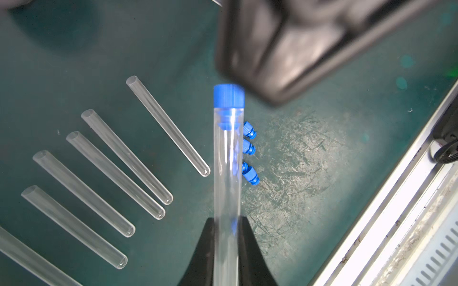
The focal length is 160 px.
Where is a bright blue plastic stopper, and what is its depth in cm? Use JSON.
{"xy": [248, 130], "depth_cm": 19.8}
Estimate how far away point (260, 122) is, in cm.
20.9
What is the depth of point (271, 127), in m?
0.209
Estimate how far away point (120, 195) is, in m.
0.204
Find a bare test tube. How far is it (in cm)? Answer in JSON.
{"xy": [91, 117], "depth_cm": 20.4}
